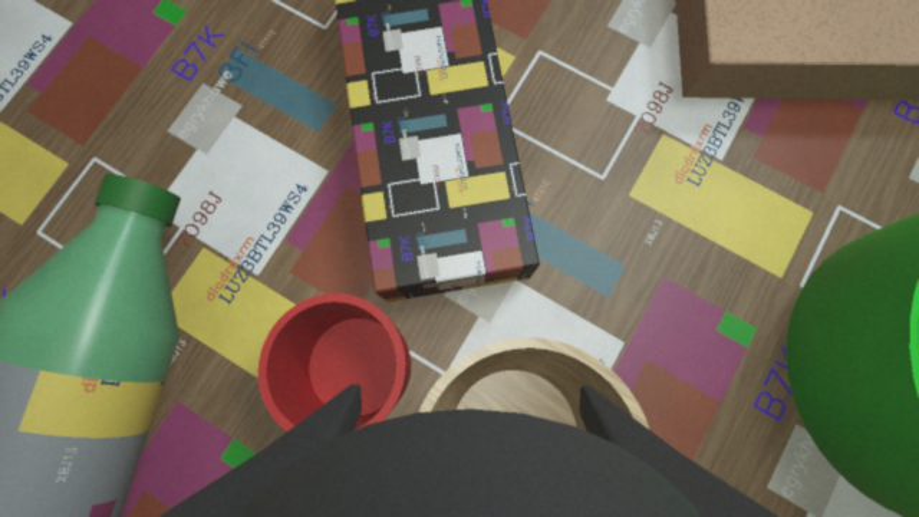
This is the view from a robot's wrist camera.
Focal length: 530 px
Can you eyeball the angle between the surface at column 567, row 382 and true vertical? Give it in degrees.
10
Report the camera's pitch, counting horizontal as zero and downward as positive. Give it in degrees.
79
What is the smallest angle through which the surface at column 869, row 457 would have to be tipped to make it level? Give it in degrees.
88
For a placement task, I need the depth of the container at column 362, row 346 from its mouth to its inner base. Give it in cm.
4.5
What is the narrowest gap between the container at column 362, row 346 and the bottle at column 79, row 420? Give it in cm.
4.6
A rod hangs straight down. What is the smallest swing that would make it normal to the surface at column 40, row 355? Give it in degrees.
13
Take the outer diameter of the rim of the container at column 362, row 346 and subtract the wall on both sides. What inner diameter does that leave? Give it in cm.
4.9
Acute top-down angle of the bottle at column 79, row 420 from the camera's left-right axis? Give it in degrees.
77
